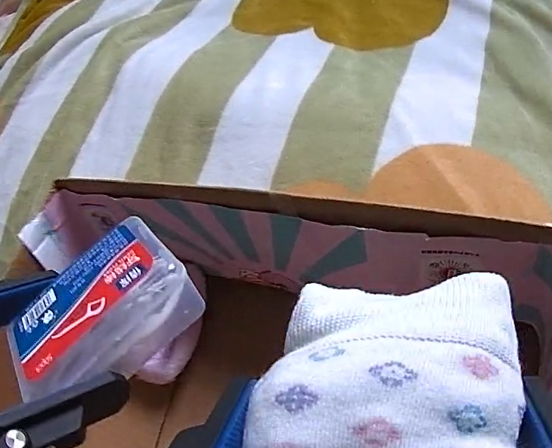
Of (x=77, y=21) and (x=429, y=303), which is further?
(x=77, y=21)

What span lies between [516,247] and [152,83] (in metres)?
0.371

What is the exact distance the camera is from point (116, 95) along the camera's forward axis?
0.438m

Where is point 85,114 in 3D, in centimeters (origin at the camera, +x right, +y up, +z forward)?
(-19.8, 11.2, 43.7)

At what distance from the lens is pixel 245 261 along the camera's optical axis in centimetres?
28.2

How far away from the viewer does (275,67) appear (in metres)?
0.417

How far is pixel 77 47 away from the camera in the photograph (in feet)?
1.596

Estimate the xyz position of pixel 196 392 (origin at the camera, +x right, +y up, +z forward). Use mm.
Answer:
(-55, -106, 284)

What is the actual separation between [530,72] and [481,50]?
0.050 metres

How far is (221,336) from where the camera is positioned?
29.8cm

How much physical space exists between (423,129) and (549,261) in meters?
0.180

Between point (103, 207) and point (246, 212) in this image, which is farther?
point (103, 207)

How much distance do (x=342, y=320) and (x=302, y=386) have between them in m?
0.022

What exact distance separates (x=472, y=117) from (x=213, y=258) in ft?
0.725

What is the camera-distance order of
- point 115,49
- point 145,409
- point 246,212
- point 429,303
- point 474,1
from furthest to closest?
1. point 115,49
2. point 474,1
3. point 145,409
4. point 246,212
5. point 429,303

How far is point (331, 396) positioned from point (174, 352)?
213 mm

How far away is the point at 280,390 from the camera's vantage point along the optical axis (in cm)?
9.6

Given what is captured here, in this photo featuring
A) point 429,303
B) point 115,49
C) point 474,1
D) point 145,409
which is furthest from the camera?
point 115,49

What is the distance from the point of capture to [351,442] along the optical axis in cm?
8.2

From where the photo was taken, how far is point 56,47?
488 mm

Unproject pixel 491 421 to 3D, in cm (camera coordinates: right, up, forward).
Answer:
(4.2, -4.0, 8.0)

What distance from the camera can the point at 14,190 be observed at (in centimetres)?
42.4
